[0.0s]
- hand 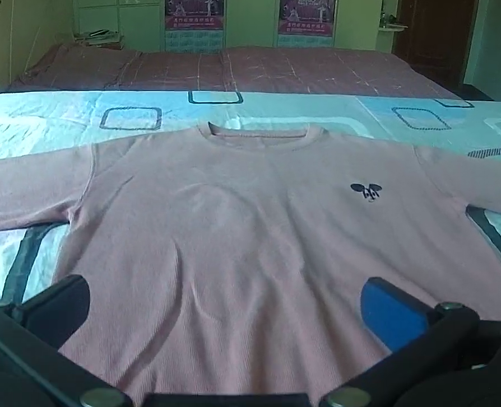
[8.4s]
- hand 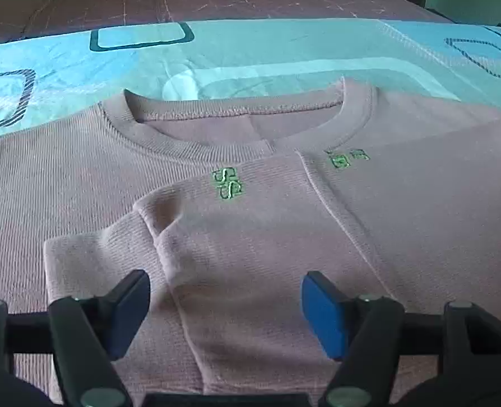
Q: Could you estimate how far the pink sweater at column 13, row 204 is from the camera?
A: Approx. 20.6 centimetres.
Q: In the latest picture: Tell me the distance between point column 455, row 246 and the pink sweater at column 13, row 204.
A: Approx. 24.1 centimetres.
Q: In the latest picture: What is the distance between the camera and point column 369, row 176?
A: Approx. 24.0 centimetres.
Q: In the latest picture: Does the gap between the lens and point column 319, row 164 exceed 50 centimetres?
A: No.
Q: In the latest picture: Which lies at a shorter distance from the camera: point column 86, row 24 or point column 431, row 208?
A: Point column 431, row 208.
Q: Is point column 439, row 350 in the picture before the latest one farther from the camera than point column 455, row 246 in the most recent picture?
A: No.
